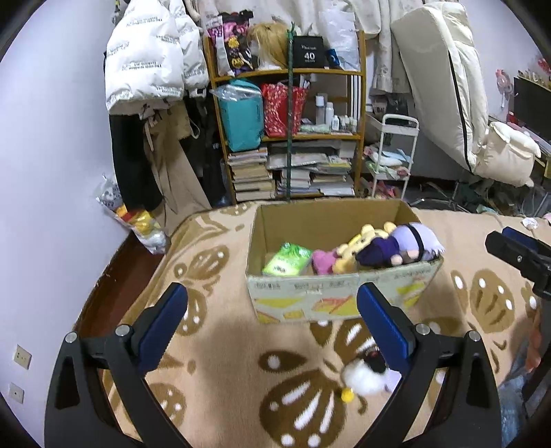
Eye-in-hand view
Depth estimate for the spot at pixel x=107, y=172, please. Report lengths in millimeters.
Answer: about 800 mm
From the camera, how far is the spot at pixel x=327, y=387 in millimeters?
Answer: about 203 mm
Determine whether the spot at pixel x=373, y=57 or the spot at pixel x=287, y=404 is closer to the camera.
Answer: the spot at pixel x=287, y=404
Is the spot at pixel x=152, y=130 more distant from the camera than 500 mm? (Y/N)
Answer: Y
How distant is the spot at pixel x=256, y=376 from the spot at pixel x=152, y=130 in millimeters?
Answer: about 911 mm
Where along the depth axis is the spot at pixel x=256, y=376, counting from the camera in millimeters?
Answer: about 222 mm
